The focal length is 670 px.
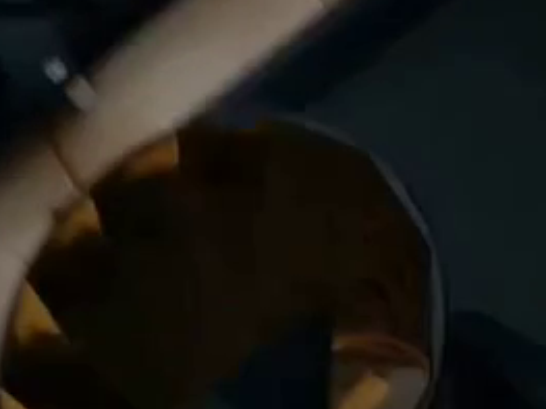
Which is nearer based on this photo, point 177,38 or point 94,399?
point 94,399

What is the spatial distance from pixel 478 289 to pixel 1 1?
26.5cm

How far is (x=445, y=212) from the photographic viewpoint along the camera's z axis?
0.235 metres

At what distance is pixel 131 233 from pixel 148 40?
0.214 metres

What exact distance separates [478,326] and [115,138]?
249 mm

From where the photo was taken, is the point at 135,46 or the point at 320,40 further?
the point at 135,46

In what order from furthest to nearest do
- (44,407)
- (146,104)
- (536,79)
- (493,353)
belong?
(146,104) > (536,79) > (44,407) > (493,353)

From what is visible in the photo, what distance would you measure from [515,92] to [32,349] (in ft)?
0.619

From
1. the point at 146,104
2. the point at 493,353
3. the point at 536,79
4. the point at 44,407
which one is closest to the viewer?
the point at 493,353

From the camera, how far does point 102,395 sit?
14.2 centimetres

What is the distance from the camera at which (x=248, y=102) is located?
27.1cm

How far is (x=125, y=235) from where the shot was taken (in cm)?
14.4

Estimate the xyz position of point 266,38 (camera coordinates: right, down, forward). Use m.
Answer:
(-0.002, -0.075, 0.308)

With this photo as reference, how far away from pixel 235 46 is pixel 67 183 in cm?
9.8

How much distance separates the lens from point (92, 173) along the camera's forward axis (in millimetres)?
313

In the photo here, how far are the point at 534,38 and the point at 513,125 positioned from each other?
39 millimetres

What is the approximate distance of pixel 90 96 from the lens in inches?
12.99

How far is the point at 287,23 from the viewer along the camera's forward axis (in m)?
0.308

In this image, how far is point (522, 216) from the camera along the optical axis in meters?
0.223

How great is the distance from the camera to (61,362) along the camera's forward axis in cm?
13.9

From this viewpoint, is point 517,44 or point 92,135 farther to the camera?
point 92,135

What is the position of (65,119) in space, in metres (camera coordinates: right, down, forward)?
(-0.098, -0.040, 0.334)

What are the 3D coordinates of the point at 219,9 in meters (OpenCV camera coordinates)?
(-0.025, -0.093, 0.329)
